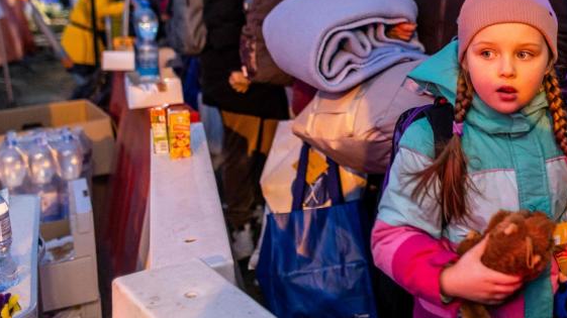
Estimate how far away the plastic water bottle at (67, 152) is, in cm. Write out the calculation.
Endpoints: (65, 128), (74, 180)
True span ≈ 37.0 cm
Span in pixels = sqrt((74 - 65)^2 + (180 - 128)^2) = 53 px
Focal length ≈ 750 px
Depth = focal length * true span / span in pixels = 750 * 37.0 / 53 = 523.6 cm
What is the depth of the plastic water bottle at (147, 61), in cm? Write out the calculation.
Endpoints: (147, 41), (147, 81)
True span ≈ 31.9 cm
Span in pixels = 81 - 41 = 40 px
Depth = focal length * true span / span in pixels = 750 * 31.9 / 40 = 598.1 cm
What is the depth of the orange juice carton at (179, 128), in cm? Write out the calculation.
Endpoints: (178, 105), (180, 158)
True span ≈ 27.1 cm
Span in pixels = sqrt((180 - 178)^2 + (158 - 105)^2) = 53 px
Depth = focal length * true span / span in pixels = 750 * 27.1 / 53 = 383.5 cm
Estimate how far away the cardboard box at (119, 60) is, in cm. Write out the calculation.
Endpoints: (101, 61), (134, 60)
True span ≈ 29.3 cm
Span in pixels = sqrt((134 - 101)^2 + (61 - 60)^2) = 33 px
Depth = focal length * true span / span in pixels = 750 * 29.3 / 33 = 665.9 cm
